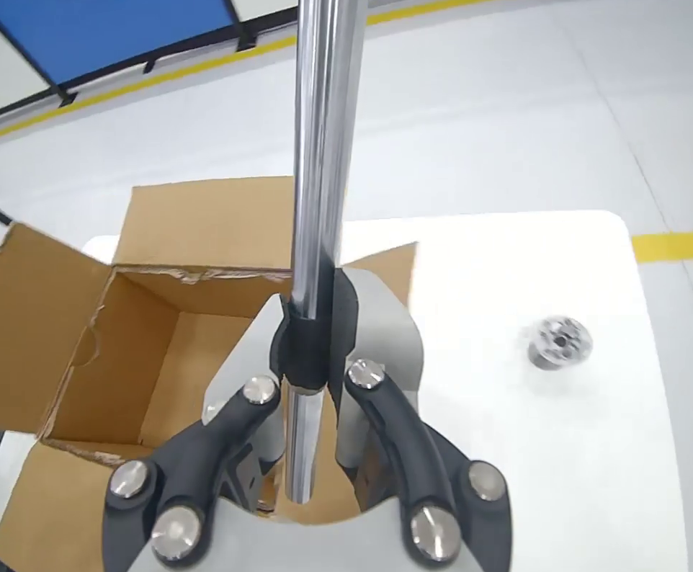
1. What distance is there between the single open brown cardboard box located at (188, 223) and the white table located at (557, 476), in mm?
Roughly 520 mm.
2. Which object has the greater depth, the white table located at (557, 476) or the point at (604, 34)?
Probably the point at (604, 34).
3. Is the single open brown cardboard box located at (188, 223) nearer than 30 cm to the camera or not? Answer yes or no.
no
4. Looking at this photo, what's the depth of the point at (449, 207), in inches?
The point at (449, 207) sits about 50.8 in away.
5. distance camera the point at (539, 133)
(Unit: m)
Looks like 1.369 m.
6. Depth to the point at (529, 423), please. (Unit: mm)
Around 423 mm.
